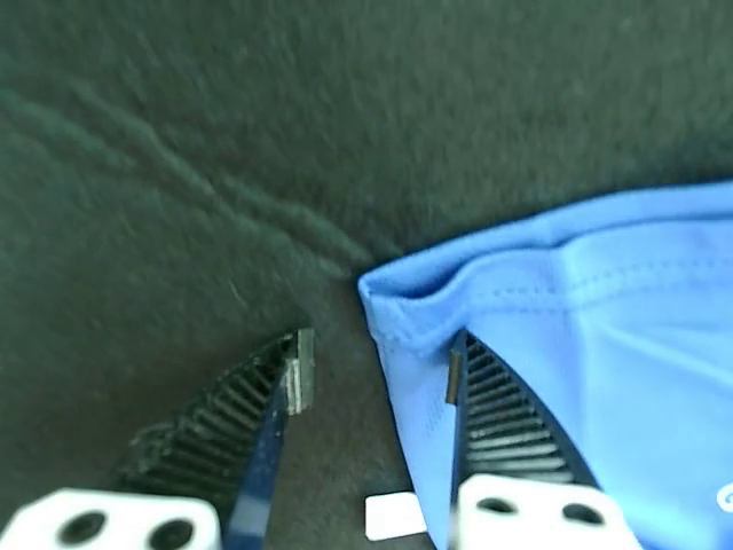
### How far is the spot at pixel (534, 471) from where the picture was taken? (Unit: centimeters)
roughly 8.4 cm

